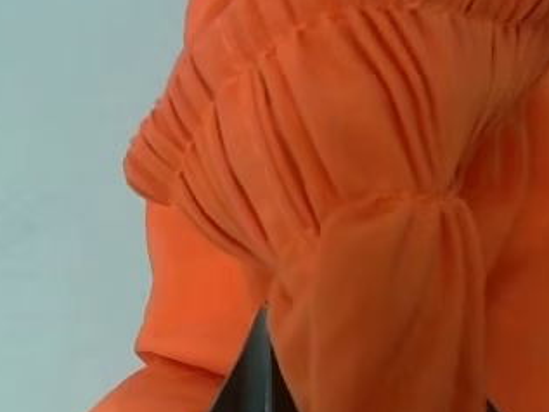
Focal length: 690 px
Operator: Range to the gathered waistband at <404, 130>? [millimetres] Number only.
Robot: 64
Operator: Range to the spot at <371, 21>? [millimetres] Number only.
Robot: 66
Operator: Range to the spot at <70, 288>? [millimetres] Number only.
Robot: 292
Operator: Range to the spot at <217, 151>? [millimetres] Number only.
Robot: 74
